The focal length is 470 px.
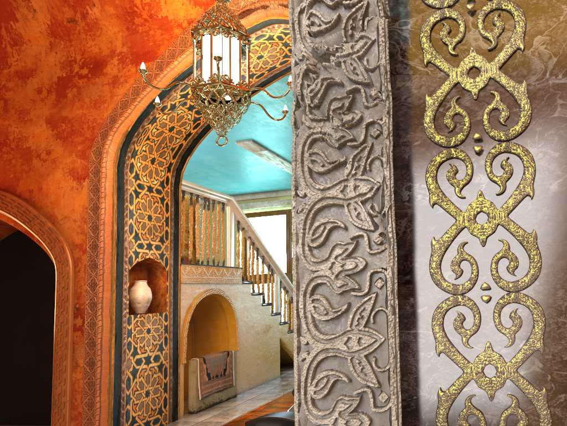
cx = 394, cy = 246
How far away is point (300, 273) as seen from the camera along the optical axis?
106cm

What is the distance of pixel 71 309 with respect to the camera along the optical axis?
5.08m

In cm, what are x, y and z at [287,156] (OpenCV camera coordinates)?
(-236, -192, 1002)

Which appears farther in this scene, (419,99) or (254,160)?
(254,160)

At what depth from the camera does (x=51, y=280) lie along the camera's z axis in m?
6.17

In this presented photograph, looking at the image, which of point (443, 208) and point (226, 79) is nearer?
point (443, 208)

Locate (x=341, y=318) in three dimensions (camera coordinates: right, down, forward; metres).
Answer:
(-0.12, 0.16, 1.04)

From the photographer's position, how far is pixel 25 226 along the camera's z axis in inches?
208

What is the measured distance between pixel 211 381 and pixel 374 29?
6.46m

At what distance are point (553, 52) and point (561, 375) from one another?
0.72 metres

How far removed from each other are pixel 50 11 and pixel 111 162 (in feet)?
6.09

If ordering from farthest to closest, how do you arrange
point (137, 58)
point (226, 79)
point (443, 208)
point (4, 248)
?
point (4, 248) → point (137, 58) → point (226, 79) → point (443, 208)

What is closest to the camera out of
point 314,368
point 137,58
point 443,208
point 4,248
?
point 314,368

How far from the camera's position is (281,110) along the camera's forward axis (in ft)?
24.8

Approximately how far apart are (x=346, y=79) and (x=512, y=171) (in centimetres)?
44

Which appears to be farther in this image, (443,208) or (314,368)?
(443,208)

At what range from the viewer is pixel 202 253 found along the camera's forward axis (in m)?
6.81

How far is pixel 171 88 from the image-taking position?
17.2ft

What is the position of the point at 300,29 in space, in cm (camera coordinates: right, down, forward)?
(-24, -51, 112)

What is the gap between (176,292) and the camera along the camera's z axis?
6.06 meters

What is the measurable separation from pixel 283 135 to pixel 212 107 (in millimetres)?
5140

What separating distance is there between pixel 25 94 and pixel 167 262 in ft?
8.19

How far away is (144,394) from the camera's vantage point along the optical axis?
5423 millimetres
